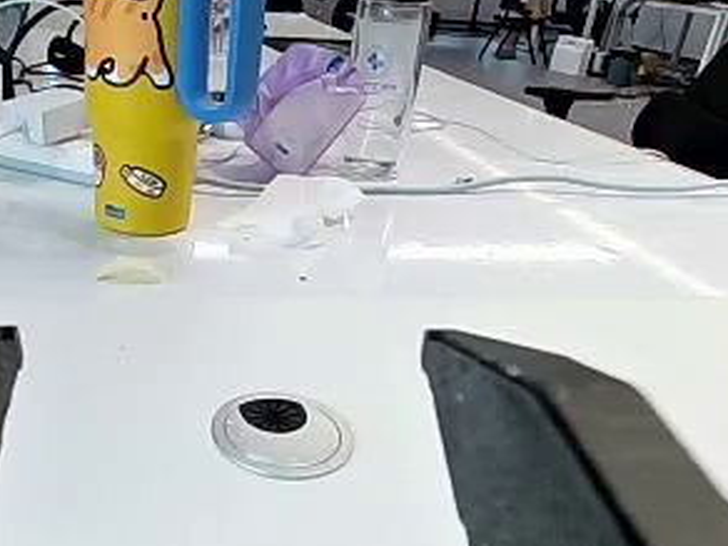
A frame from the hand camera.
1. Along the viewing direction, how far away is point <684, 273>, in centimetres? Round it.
58 centimetres
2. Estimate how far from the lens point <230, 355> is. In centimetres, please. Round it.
37 centimetres
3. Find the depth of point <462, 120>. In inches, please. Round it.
39 inches
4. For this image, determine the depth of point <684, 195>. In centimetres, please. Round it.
78 centimetres
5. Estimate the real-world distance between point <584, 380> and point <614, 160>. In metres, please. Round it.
0.84 metres
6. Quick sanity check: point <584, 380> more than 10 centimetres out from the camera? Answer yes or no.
no
